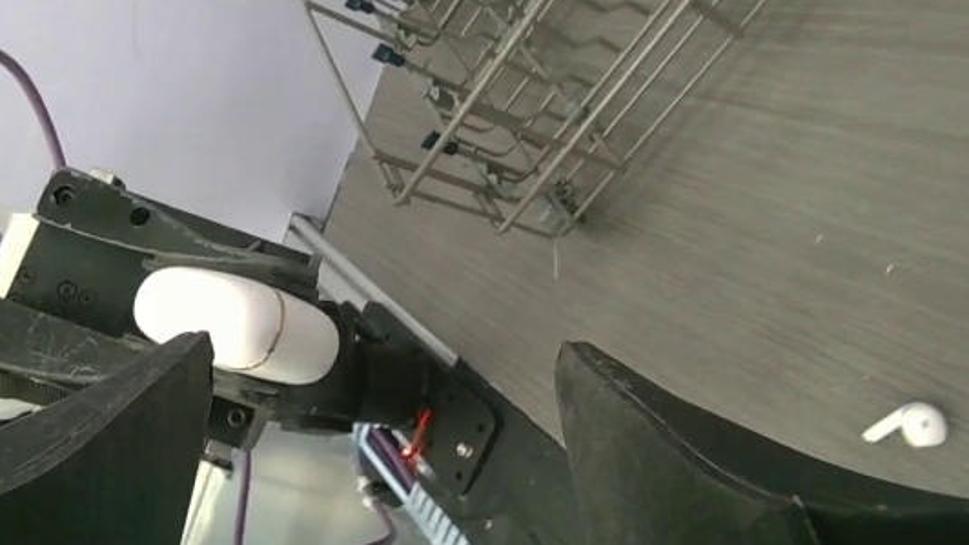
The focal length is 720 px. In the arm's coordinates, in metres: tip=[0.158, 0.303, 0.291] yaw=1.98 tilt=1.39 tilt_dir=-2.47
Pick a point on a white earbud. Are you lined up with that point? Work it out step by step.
White earbud: pixel (920, 421)
Going straight down, the gripper lands at: (918, 456)
Error right in the image ≈ 0.008 m
Error up in the image ≈ 0.012 m
Image right, in the arm's axes = (cos(yaw), sin(yaw)) = (cos(1.98), sin(1.98)) = (-0.398, 0.917)
Image up, in the arm's axes = (-sin(yaw), cos(yaw)) = (-0.917, -0.398)
Move = error right × image right + error up × image up = 0.008 × (-0.398, 0.917) + 0.012 × (-0.917, -0.398) = (-0.014, 0.003) m
New position = tip + move = (0.158, 0.303) + (-0.014, 0.003) = (0.144, 0.306) m
Length of the move = √((-0.014)² + 0.003²) = 0.014 m
Lined up (within 0.02 m)? 0.014 < 0.02, so yes
